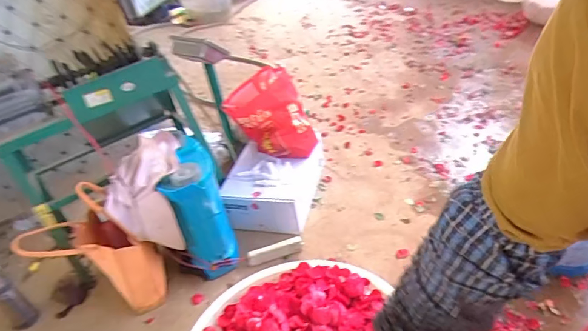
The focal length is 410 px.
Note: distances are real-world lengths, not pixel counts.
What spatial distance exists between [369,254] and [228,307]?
0.707 meters

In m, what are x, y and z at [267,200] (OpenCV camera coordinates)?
(-0.108, 0.142, 1.651)

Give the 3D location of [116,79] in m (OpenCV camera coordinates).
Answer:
(-0.623, -0.302, 1.441)

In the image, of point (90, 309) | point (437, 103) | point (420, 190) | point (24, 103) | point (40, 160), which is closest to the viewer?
point (24, 103)

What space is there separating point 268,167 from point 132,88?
0.628 metres

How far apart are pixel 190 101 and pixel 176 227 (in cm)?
133.5

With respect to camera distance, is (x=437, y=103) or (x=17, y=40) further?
(x=437, y=103)

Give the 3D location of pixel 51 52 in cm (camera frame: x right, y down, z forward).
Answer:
(-106.1, -49.4, 179.9)

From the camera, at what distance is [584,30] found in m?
0.195

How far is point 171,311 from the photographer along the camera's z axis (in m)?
1.496

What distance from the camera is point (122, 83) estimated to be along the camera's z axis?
1.442 metres

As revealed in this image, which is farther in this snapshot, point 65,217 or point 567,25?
point 65,217

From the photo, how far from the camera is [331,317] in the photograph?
3.032 feet

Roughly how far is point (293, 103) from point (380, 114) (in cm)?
87.5

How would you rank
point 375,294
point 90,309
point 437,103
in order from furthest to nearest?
point 437,103 > point 90,309 > point 375,294

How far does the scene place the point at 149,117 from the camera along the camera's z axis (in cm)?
181.3

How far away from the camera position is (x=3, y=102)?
1282mm

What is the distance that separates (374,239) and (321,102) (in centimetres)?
124.6

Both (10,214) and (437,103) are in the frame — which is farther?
(437,103)

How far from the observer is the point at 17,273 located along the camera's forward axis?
1728 mm

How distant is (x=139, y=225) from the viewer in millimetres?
1361

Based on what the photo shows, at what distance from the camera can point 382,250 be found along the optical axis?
1.597 metres

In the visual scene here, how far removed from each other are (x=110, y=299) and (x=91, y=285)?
0.413 ft
